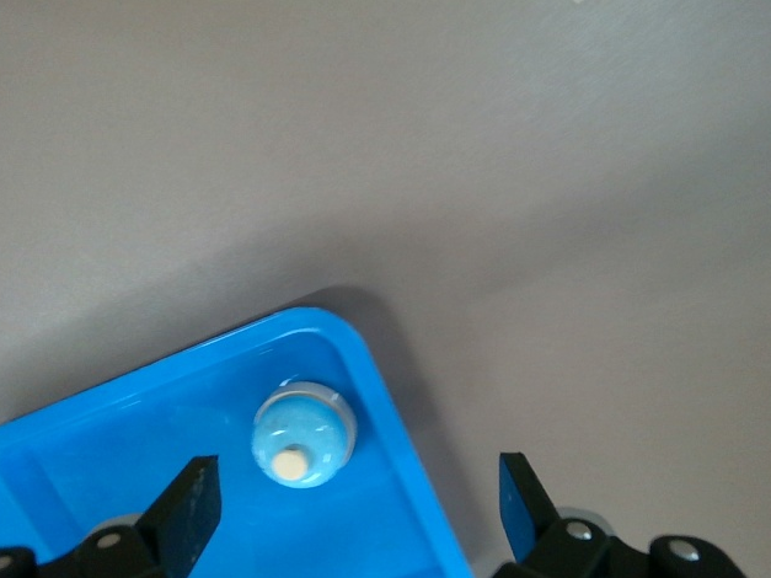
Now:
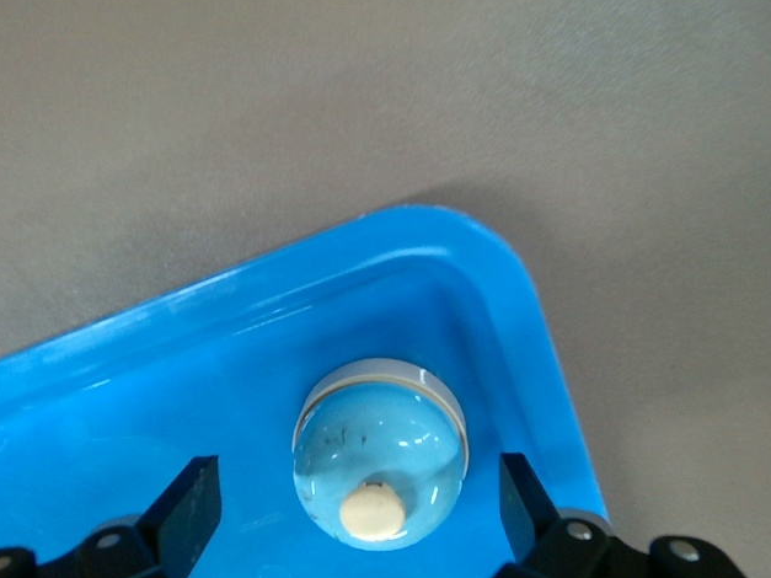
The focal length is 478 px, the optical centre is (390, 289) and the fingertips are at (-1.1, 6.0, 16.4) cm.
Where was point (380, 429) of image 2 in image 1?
[295, 421]
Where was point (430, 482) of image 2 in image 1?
[323, 450]
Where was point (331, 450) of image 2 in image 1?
[269, 432]
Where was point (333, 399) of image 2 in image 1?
[277, 403]
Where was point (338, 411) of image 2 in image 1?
[275, 411]
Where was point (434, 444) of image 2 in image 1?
[326, 430]
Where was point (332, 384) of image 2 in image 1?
[279, 394]
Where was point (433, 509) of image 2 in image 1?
[325, 465]
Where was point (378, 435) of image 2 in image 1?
[294, 424]
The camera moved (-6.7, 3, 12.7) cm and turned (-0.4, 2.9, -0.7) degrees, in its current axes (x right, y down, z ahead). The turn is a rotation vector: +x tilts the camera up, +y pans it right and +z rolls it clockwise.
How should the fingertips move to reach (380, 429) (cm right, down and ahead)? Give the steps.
Same point in image 1: (295, 421)
Lens distortion: small
Without the rotation = (295, 421) rotated by (0.4, -2.9, 0.7) degrees = (268, 418)
Shift in x = 268 - 380 = -112 px
Pixels from centre = 268 - 390 = -122 px
Depth = (focal length * move right - pixels from centre * move ahead) / shift = (478 * (-6.7) - (-122) * 12.7) / (-112) = (-3202.6 - (-1549.4)) / (-112) = -1653.2 / (-112) = 14.8 cm
Right of the camera = (x - centre x) * depth / focal length = (380 - 390) * 14.8 / 478 = -0.3 cm
Down from the camera = (y - centre y) * depth / focal length = (429 - 289) * 14.8 / 478 = 4.3 cm
Offset = (right, down, depth) - fingertips = (-0.3, 4.3, 14.8) - (-1.1, 6.0, 16.4) = (0.8, -1.7, -1.6) cm
Between the fingers? no
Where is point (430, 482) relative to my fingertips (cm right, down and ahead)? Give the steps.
Same point in image 1: (323, 450)
Lens distortion: small
Without the rotation = (323, 450) rotated by (0.4, -2.9, 0.7) degrees = (296, 447)
Shift in x = 296 - 430 = -134 px
Pixels from centre = 296 - 390 = -94 px
Depth = (focal length * move right - pixels from centre * move ahead) / shift = (478 * (-6.7) - (-94) * 12.7) / (-134) = (-3202.6 - (-1193.8)) / (-134) = -2008.8 / (-134) = 15.0 cm
Right of the camera = (x - centre x) * depth / focal length = (430 - 390) * 15.0 / 478 = 1.3 cm
Down from the camera = (y - centre y) * depth / focal length = (482 - 289) * 15.0 / 478 = 6.1 cm
Offset = (right, down, depth) - fingertips = (1.3, 6.1, 15.0) - (-1.1, 6.0, 16.4) = (2.4, 0.1, -1.4) cm
Between the fingers? maybe
